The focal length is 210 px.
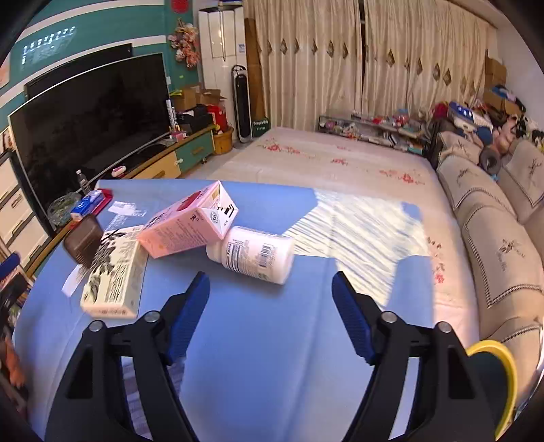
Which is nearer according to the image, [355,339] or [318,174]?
[355,339]

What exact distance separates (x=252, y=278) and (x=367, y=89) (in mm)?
2646

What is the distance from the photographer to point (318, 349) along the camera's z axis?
6.13 inches

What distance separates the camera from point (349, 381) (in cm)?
12.9

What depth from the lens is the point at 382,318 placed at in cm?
6.9

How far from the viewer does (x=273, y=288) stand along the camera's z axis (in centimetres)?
20.5

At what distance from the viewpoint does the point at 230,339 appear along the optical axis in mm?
167

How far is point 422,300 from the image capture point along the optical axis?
0.530ft

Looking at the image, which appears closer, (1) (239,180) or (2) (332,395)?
(2) (332,395)

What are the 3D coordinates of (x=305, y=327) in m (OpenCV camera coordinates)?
(0.033, 0.096, 0.172)

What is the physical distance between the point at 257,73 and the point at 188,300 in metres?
2.76

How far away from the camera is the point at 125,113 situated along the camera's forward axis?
1242mm

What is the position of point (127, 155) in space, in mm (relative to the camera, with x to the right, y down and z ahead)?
(-1198, -559, 1393)

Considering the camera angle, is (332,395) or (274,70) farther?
(274,70)

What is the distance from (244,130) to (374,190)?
1632mm

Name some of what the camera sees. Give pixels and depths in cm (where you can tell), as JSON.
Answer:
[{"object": "white bottle", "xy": [252, 252], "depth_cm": 19.1}, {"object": "yellow-rimmed container", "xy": [492, 370]}, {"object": "sofa", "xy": [492, 245]}]

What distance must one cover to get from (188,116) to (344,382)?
208.2 centimetres

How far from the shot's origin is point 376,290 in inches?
7.39
